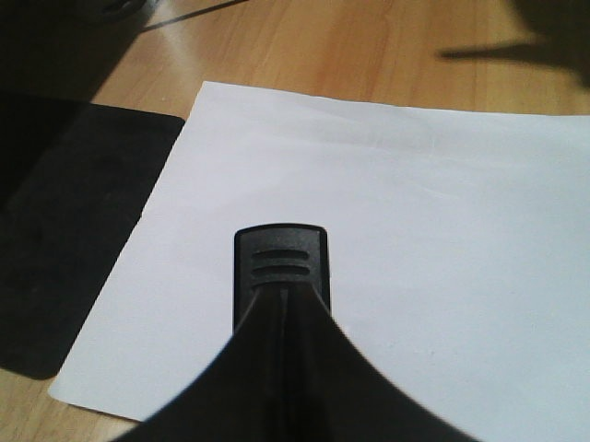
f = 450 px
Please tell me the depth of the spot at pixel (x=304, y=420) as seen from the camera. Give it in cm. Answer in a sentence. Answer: Looking through the camera, the spot at pixel (x=304, y=420) is about 6.3 cm away.
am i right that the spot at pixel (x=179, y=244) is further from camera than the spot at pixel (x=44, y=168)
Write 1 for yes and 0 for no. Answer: 0
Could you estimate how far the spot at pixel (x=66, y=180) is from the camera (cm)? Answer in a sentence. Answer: The distance from the camera to the spot at pixel (x=66, y=180) comes out to 30.3 cm.
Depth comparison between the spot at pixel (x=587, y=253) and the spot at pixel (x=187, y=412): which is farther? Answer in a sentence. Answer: When the spot at pixel (x=587, y=253) and the spot at pixel (x=187, y=412) are compared by camera distance, the farther is the spot at pixel (x=587, y=253).
